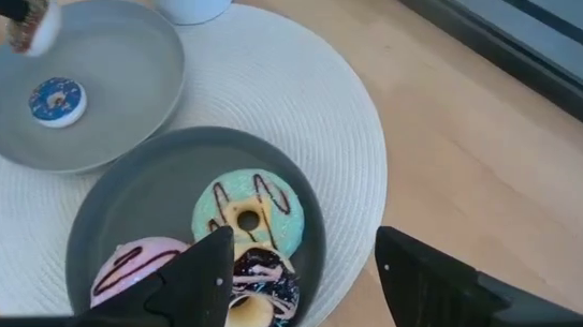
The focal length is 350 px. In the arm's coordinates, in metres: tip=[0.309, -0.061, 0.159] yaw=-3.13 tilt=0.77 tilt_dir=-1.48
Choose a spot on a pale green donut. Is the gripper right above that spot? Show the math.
Pale green donut: at (249, 218)
Where the gripper would land: (310, 297)
Gap right in the image ≈ -0.043 m
Gap up in the image ≈ 0.057 m
Image right, in the arm's axes = (cos(yaw), sin(yaw)) = (cos(-3.13), sin(-3.13)) = (-1.000, -0.012)
Image up, in the arm's axes = (-sin(yaw), cos(yaw)) = (0.012, -1.000)
Move = gap right · image right + gap up · image up = -0.043 · (-1.000, -0.012) + 0.057 · (0.012, -1.000) = (0.044, -0.056) m
New position = tip + move = (0.309, -0.061) + (0.044, -0.056) = (0.353, -0.117) m
Length of the move = √(0.044² + (-0.056)²) = 0.071 m
Lined up (within 0.02 m)? 0.071 ≥ 0.02, so no
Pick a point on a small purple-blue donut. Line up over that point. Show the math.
Small purple-blue donut: at (56, 101)
Where the gripper would land: (310, 297)
Gap right in the image ≈ -0.224 m
Gap up in the image ≈ 0.169 m
Image right, in the arm's axes = (cos(yaw), sin(yaw)) = (cos(-3.13), sin(-3.13)) = (-1.000, -0.012)
Image up, in the arm's axes = (-sin(yaw), cos(yaw)) = (0.012, -1.000)
Move = gap right · image right + gap up · image up = -0.224 · (-1.000, -0.012) + 0.169 · (0.012, -1.000) = (0.226, -0.166) m
New position = tip + move = (0.309, -0.061) + (0.226, -0.166) = (0.535, -0.227) m
Length of the move = √(0.226² + (-0.166)²) = 0.280 m
Lined up to begin with (within 0.02 m)? 0.280 ≥ 0.02, so no
